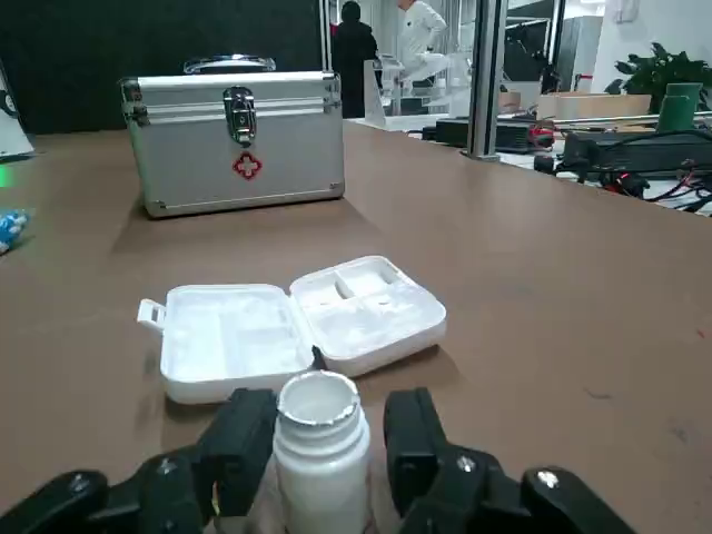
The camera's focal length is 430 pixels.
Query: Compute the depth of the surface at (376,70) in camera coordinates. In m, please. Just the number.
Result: 1.49
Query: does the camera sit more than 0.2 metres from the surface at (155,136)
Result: Yes.
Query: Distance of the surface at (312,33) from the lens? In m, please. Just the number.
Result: 1.67
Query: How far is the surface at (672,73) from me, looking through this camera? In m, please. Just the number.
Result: 2.57
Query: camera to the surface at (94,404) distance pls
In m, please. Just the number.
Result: 0.22
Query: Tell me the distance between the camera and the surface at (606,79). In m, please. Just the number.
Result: 4.35
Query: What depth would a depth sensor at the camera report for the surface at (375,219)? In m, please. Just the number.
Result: 0.50
